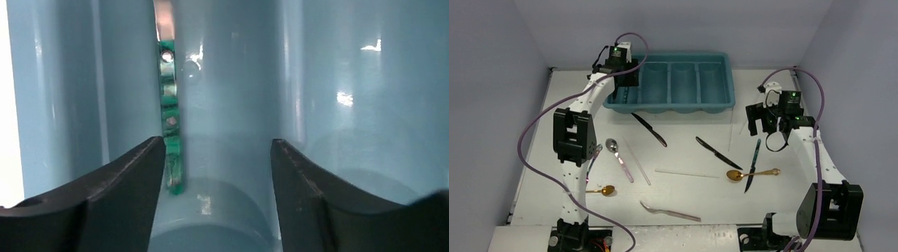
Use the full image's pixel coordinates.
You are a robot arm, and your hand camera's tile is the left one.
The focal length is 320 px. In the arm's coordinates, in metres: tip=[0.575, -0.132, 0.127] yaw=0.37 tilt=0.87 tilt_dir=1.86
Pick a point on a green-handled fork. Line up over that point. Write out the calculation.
Green-handled fork: at (167, 95)
Spot straight below the gripper: (209, 128)
Offset right in the picture: about -0.030 m
Offset up in the picture: about 0.025 m
Picture right, in the arm's axes = (cos(yaw), sin(yaw)) = (cos(0.37), sin(0.37)) = (0.932, 0.362)
Picture up, in the arm's axes = (-sin(yaw), cos(yaw)) = (-0.362, 0.932)
Move = offset right * picture right + offset up * picture up = -0.030 * (0.932, 0.362) + 0.025 * (-0.362, 0.932) = (-0.037, 0.012) m
Target = tip + move = (0.575, -0.132) + (-0.037, 0.012) = (0.538, -0.120) m
Length of the move = sqrt((-0.037)^2 + 0.012^2) = 0.039 m
Lined up already (within 0.02 m)? 0.039 >= 0.02, so no
